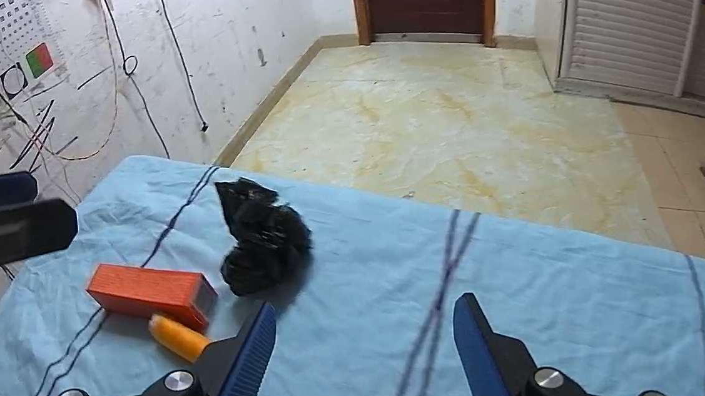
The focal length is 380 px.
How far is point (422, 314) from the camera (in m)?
0.194
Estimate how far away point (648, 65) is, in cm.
147.7
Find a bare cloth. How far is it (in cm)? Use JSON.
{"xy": [547, 316], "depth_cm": 18.1}
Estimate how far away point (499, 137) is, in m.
1.541
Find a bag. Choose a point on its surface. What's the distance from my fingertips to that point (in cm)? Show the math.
Where the fingertips would meet: pixel (364, 316), depth ≈ 12.9 cm
Bag: pixel (263, 238), depth ≈ 20.0 cm
Forward = object depth − fingertip depth = 20.0 − 12.9 = 7.1 cm
Right of the fingertips ≈ -5.4 cm
Down from the fingertips ≈ -2.2 cm
Straight-line distance = √(forward² + right² + down²) = √(7.1² + (-5.4)² + (-2.2)²) = 9.2 cm
